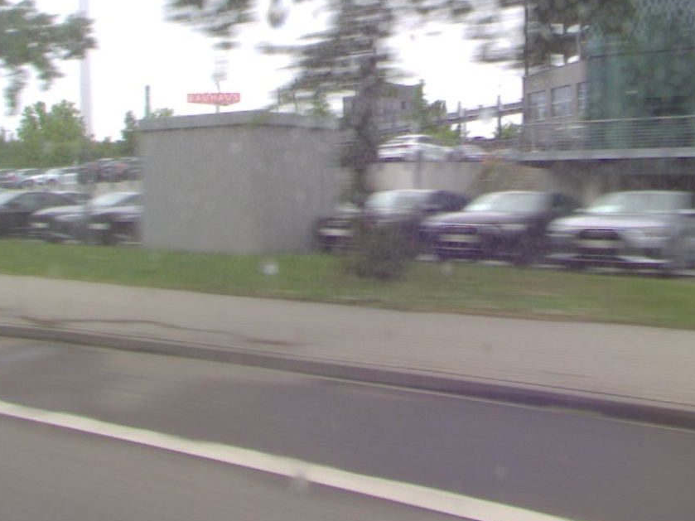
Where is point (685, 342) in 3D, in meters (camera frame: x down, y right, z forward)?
(0.72, 3.05, 7.18)

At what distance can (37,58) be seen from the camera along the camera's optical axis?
23422 mm

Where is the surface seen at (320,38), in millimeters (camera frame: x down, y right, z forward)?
(-3073, -370, 11594)

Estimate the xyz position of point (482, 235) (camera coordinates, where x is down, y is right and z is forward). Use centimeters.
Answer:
(-39, 224, 1331)

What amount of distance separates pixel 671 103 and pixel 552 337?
7129 cm

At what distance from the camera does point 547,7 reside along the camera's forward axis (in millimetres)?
9227

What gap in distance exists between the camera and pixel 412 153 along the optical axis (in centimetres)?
3444

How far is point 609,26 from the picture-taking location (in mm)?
10260

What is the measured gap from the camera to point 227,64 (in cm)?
1242

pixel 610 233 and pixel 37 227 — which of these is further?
pixel 37 227

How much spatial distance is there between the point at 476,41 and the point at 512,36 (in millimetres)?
1647

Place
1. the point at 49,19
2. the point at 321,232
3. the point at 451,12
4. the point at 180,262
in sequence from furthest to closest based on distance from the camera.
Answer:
the point at 49,19 → the point at 321,232 → the point at 180,262 → the point at 451,12

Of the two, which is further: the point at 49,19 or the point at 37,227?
the point at 49,19

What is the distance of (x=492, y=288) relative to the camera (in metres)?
10.0

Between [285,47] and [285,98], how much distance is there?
740 millimetres

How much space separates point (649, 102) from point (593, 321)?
70.6 metres

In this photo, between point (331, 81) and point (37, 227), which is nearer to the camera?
point (331, 81)

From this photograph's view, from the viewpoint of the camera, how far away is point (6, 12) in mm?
24871

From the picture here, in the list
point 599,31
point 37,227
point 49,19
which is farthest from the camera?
point 49,19

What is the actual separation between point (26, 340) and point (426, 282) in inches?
191

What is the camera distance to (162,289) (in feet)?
40.0

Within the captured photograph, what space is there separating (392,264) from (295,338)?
3458 millimetres

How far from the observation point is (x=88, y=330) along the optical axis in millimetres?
9221
